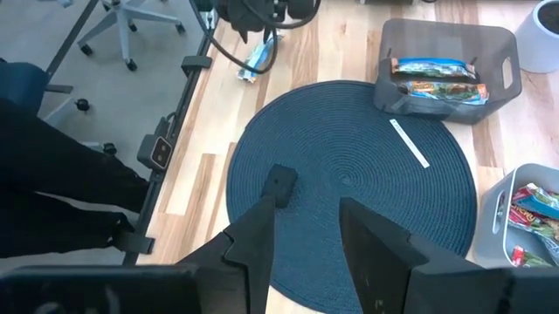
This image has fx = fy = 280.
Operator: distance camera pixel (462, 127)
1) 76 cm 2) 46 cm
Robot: 2)
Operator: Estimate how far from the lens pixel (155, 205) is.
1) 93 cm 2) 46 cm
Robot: 2)
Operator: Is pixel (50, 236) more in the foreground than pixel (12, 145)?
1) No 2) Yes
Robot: 1)
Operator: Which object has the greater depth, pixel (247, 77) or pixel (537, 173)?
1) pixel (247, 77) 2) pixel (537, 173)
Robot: 1)
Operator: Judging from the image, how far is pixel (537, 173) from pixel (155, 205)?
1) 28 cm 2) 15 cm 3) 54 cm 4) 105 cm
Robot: 3)
